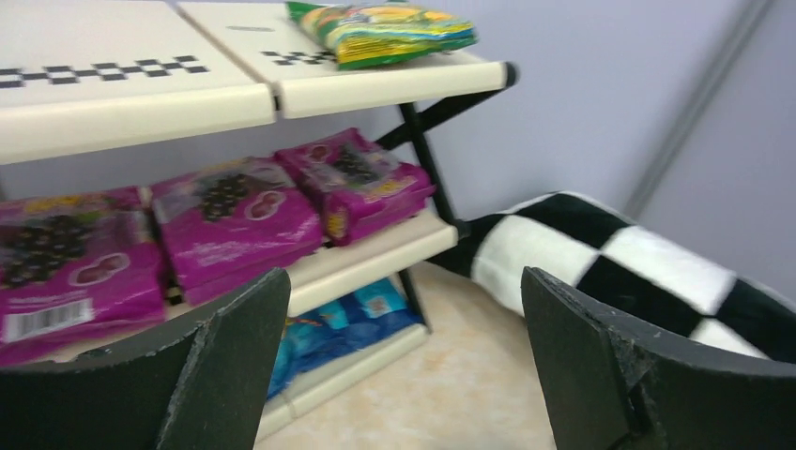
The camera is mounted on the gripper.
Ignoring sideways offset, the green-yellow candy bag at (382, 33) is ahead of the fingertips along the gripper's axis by 22.8 cm.
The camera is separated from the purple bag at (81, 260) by 31.2 cm.
